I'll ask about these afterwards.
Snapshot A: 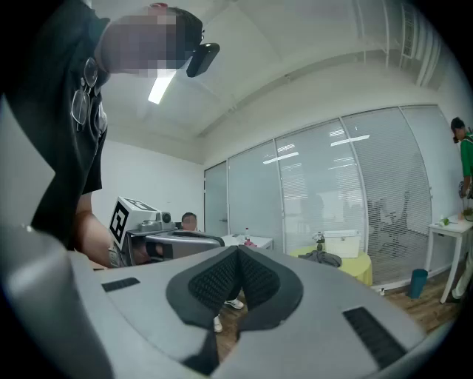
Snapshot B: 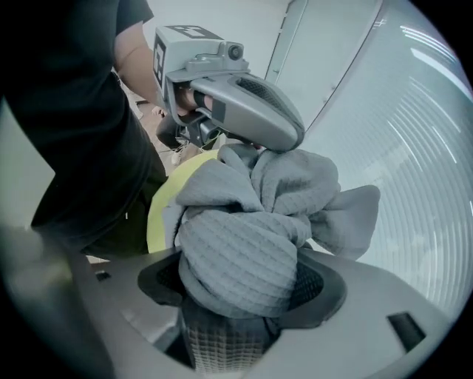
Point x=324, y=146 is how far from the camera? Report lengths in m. Maybe 0.53 m.
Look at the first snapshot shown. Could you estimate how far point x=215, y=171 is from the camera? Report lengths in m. Estimated at 2.74 m.
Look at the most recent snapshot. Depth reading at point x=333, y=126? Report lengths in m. 0.45 m.
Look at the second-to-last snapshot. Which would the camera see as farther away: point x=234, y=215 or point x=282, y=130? Point x=234, y=215, it's more distant.
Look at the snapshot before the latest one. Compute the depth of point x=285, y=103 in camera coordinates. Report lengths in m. 1.63 m.
